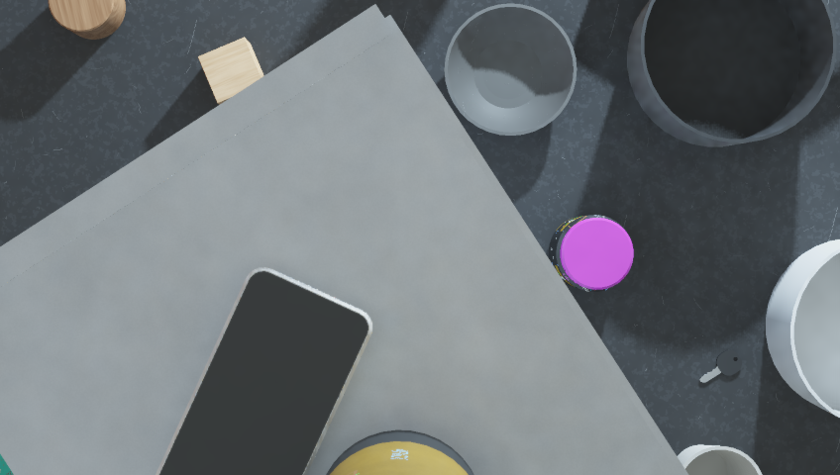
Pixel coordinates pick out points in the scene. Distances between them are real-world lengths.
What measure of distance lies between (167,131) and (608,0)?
431 millimetres

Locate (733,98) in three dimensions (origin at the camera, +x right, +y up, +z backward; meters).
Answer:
(0.293, 0.130, -1.267)

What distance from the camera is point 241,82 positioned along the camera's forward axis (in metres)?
1.226

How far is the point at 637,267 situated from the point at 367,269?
0.606m

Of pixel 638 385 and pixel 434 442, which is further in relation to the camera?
pixel 638 385

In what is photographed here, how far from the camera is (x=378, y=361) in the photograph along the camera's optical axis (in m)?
0.712

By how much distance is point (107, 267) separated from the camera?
2.335 feet

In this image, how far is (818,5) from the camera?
118.8 centimetres

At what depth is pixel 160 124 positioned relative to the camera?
4.171 feet

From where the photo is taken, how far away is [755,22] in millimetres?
1267

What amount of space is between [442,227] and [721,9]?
652 millimetres

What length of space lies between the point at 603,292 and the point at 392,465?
69.7cm

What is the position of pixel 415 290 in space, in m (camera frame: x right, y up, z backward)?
(-0.002, -0.028, -0.712)

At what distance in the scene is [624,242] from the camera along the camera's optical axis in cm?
117.4

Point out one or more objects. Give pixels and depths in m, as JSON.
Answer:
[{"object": "jar", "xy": [591, 252], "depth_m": 1.174}, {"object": "bowl", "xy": [510, 69], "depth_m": 1.267}]

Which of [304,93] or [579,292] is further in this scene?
[579,292]

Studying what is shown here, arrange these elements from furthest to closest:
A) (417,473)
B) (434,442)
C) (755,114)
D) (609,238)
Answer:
(755,114) → (609,238) → (434,442) → (417,473)

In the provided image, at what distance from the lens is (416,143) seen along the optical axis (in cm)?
71.2
